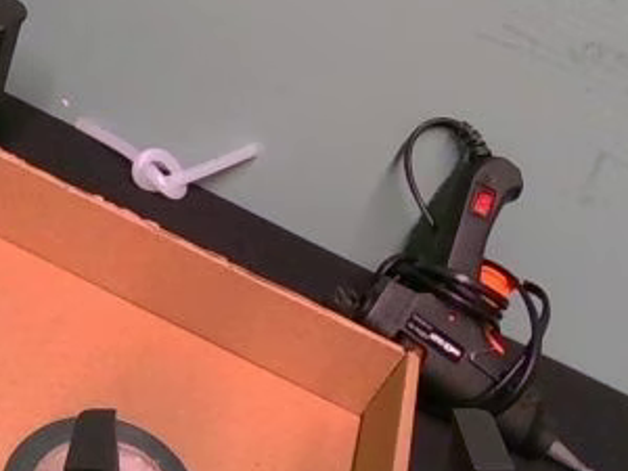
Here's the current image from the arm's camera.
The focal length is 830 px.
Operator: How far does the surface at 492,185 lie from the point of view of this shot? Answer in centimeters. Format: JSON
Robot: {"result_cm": 37.1}
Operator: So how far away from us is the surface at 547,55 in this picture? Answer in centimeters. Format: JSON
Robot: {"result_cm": 36.6}
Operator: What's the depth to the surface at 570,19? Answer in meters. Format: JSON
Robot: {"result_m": 0.357}
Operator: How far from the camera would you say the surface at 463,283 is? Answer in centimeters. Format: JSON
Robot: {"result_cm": 35.4}
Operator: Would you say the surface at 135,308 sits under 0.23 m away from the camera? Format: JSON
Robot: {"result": false}
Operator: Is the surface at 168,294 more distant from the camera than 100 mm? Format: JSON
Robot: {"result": true}
